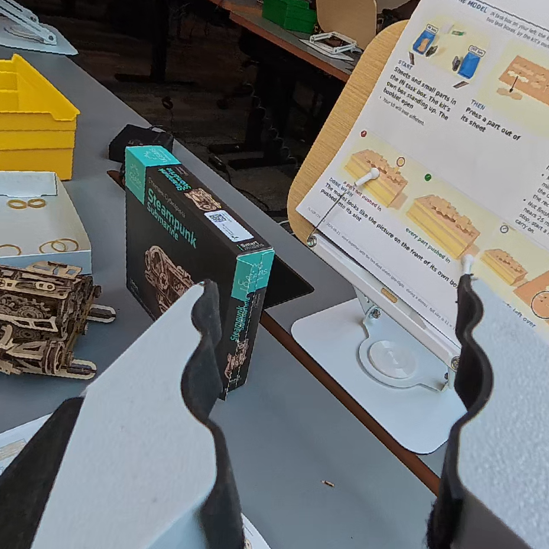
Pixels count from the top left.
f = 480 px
distance camera the point at (482, 331)
~3.9 in.
Could you check if the stand at (393, 361) is closer to the camera than 50 in?
Yep.
Which is nearest the camera out of the point at (445, 318) and the point at (131, 179)?
The point at (445, 318).
please estimate depth for the point at (181, 503)
~2.7 in.
Depth estimate for the point at (270, 171), please.
~112.1 in.
Estimate how far from the lens the point at (49, 305) is.
~17.8 in.
Please determine how far apart the point at (131, 179) and the stand at (393, 361) are.
~13.6 in.
depth from camera for the point at (52, 395)
~17.6 in.
